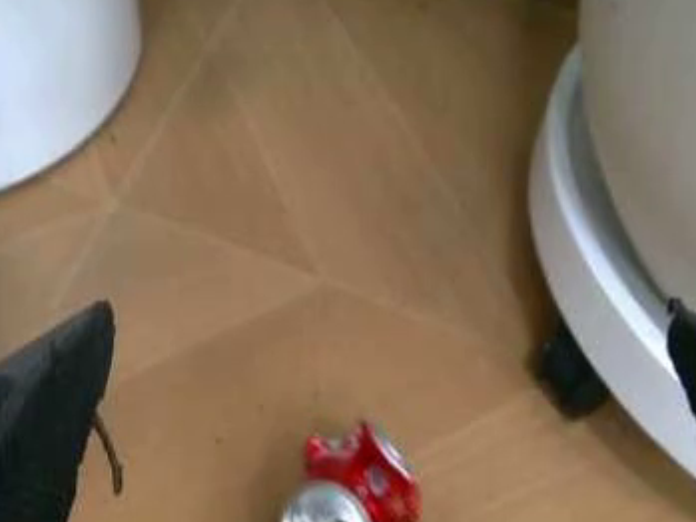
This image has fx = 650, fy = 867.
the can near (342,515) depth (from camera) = 38.3 centimetres
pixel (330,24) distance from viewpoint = 72.8 centimetres
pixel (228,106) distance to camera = 65.0 centimetres
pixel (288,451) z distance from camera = 46.5 centimetres
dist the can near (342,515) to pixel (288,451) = 9.1 centimetres
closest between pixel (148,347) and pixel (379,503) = pixel (379,503)
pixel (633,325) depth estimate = 41.2 centimetres
